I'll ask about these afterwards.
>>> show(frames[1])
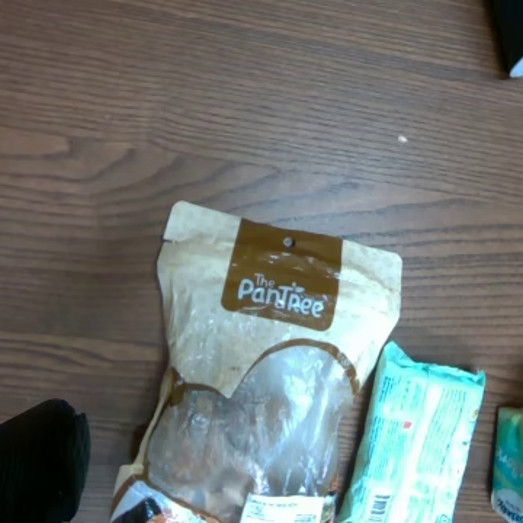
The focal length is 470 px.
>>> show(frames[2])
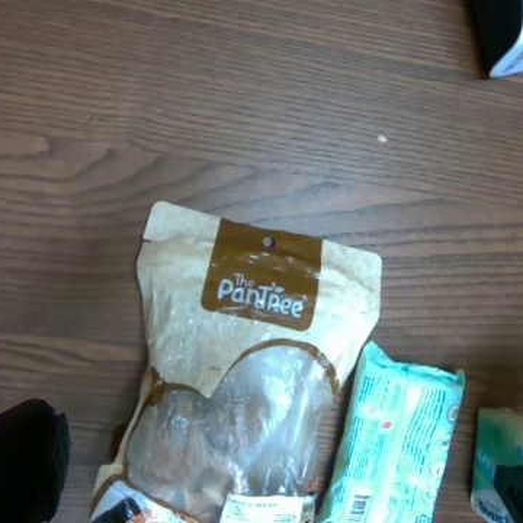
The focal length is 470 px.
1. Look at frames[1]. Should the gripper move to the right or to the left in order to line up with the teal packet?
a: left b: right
b
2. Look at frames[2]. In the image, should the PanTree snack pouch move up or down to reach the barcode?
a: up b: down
b
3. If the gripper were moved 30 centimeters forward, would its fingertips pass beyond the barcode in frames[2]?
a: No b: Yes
b
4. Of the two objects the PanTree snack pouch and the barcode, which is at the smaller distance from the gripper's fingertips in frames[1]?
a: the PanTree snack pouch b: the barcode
a
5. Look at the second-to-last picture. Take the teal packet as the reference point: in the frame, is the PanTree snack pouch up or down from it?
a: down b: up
b
